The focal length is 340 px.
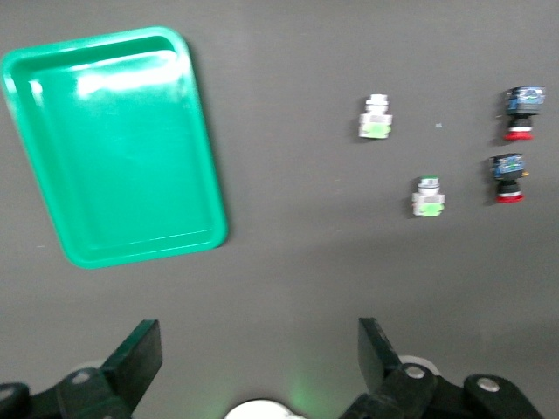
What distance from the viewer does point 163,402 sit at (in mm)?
663

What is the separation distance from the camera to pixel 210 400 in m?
0.664

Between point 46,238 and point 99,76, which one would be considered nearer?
point 99,76

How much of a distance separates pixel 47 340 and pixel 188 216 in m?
0.365

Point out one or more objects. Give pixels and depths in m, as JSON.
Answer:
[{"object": "green tray", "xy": [113, 144], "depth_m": 0.522}, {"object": "green buttons", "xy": [376, 118], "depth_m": 0.498}]

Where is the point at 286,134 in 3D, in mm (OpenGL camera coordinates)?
(7, 122, -527)

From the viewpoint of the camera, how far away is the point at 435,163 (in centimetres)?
54.6

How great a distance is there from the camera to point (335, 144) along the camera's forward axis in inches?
21.01

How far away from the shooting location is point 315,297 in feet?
1.988

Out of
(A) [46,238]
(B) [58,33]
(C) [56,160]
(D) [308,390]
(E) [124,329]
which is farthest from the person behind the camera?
(D) [308,390]

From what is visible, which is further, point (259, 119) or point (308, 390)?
point (308, 390)

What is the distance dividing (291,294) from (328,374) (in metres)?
0.192

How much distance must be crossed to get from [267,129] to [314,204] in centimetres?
14.2

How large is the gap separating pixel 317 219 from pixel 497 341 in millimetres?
432

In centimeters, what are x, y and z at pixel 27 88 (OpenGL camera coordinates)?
(-36.9, 18.1, -48.7)

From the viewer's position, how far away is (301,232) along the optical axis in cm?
57.2

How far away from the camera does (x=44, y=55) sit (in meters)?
0.466

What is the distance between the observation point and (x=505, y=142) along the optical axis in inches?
21.25
